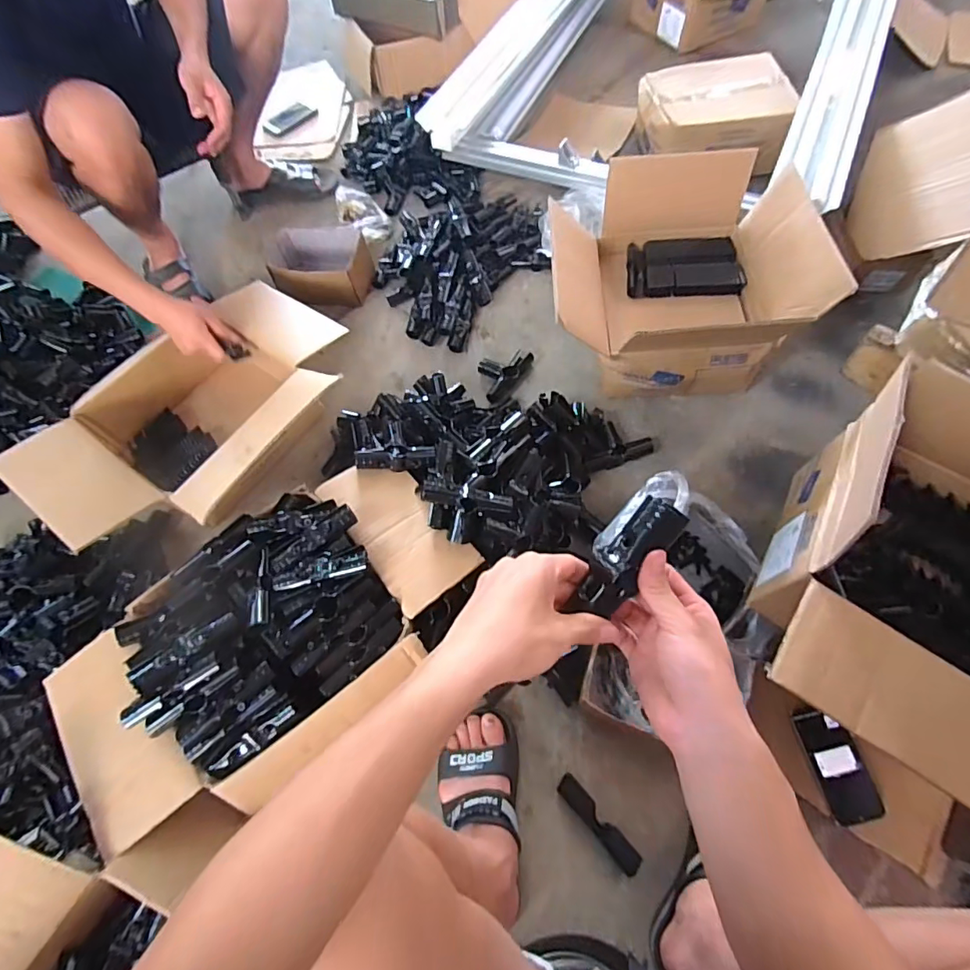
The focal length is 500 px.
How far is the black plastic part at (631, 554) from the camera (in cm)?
39.1
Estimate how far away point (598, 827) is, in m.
0.66
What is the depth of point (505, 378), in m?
1.00
